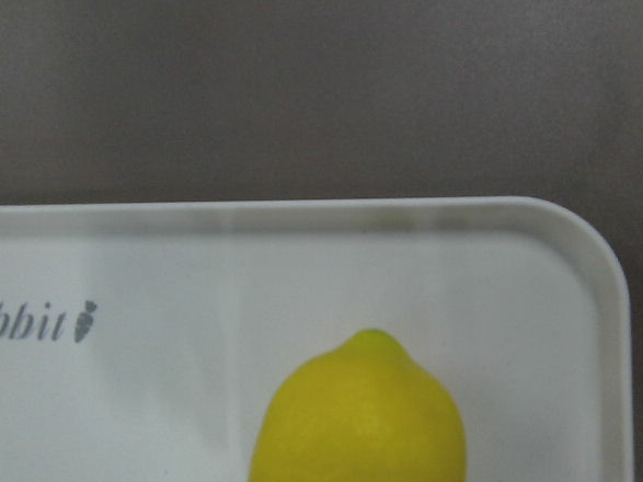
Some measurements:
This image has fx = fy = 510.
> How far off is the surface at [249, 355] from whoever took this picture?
19 cm
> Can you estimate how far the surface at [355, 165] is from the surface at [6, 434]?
18 cm
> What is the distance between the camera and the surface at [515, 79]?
18 cm
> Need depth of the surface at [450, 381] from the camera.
17 cm
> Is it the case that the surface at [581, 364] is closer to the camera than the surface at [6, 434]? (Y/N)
Y
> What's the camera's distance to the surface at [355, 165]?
19 cm
